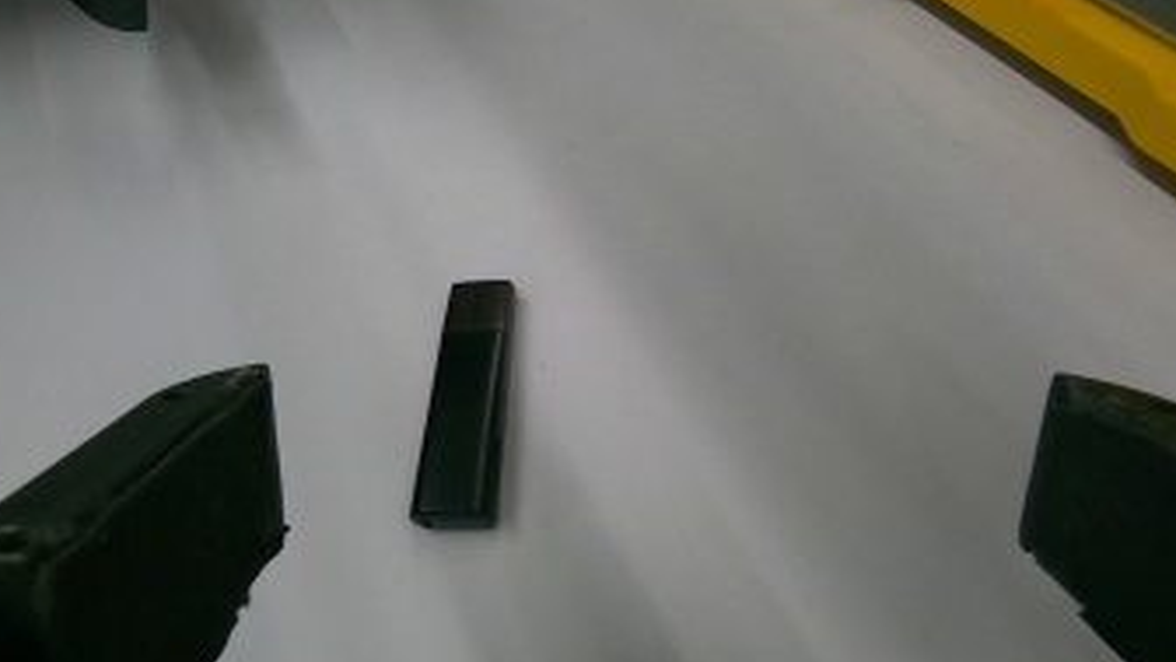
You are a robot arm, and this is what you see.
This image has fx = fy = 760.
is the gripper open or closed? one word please open
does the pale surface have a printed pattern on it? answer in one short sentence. no, it's plain, with just some soft shadows across it.
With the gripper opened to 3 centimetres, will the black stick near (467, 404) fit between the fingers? Yes.
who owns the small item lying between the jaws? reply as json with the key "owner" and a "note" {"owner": null, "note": "can't tell who owns it from a photo"}
